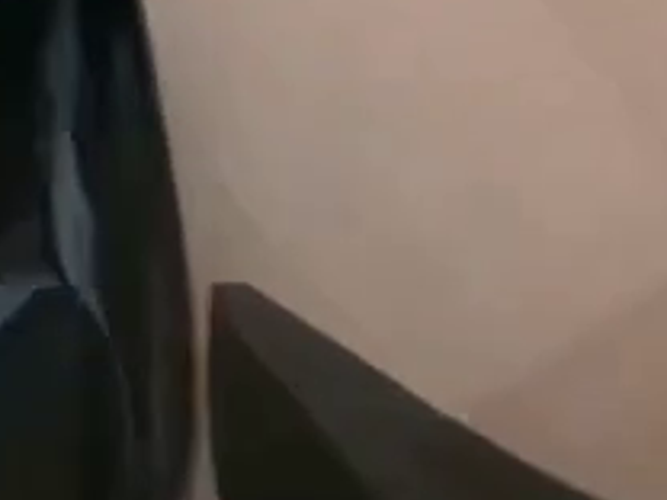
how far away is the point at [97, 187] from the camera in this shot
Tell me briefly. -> Approximately 10.3 cm.
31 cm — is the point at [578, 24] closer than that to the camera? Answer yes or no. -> Yes
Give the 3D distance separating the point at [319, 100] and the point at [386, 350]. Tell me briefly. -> Straight line: 3.1 cm.
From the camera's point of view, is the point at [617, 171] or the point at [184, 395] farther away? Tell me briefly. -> The point at [617, 171] is the more distant one.
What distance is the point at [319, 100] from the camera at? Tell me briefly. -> Roughly 13.0 cm from the viewpoint.
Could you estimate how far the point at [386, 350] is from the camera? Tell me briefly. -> About 12.8 cm.
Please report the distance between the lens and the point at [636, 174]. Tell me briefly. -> About 13.6 cm from the camera.
